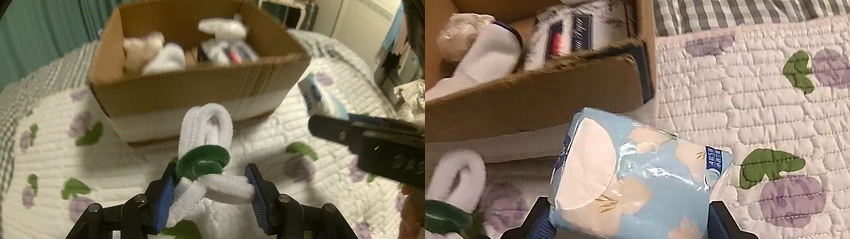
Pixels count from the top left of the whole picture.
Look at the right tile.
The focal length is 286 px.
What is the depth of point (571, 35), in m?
0.194
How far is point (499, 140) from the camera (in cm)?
16.7
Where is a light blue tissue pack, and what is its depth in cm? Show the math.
Location: (636, 189)
Opposite edges: (557, 163), (709, 202)
Size in pixels = √((709 - 557)² + (202 - 163)²) = 157 px
Real size ≈ 6.0 cm
Distance from the camera = focal length × real size / size in pixels = 286 × 6.0 / 157 = 10.9 cm
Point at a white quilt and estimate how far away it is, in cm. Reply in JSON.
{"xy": [793, 106], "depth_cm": 19.6}
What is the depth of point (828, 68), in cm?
19.9
